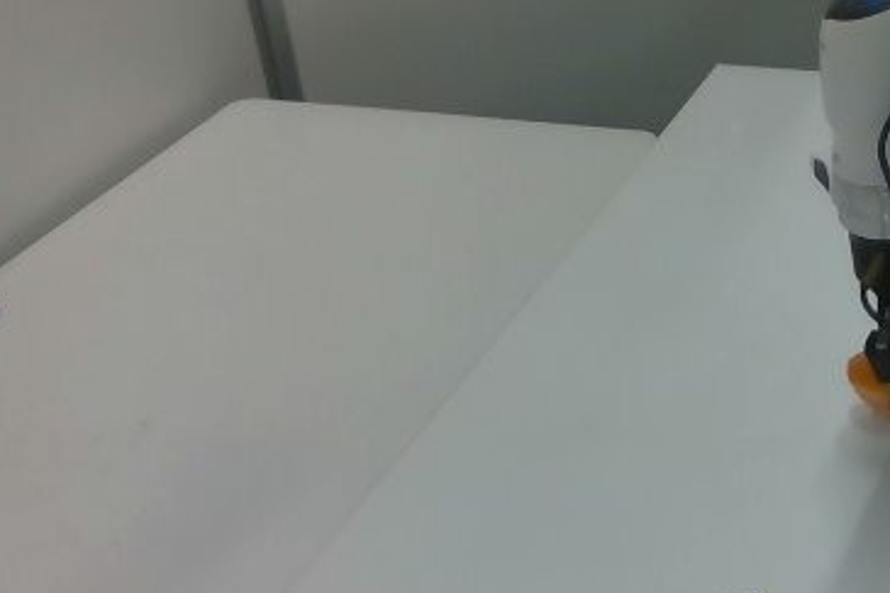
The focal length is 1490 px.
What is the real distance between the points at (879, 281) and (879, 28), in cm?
21.3
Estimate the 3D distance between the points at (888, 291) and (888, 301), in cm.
1.0
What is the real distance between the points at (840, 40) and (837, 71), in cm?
2.3
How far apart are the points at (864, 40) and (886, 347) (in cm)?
24.7
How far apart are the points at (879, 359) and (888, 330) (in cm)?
2.5
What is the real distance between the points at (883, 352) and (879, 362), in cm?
1.7
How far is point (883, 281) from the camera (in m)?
1.147
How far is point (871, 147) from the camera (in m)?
1.064
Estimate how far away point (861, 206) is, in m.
1.100
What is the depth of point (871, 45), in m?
1.010
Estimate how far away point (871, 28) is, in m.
1.004
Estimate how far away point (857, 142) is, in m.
1.067
